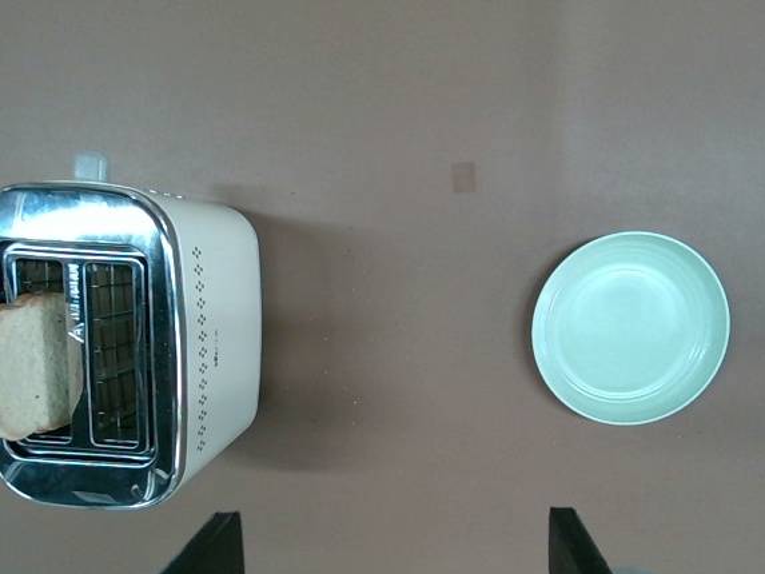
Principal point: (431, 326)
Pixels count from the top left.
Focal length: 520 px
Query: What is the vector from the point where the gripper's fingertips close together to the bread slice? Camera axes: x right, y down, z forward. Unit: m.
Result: (-0.277, -0.025, 0.212)
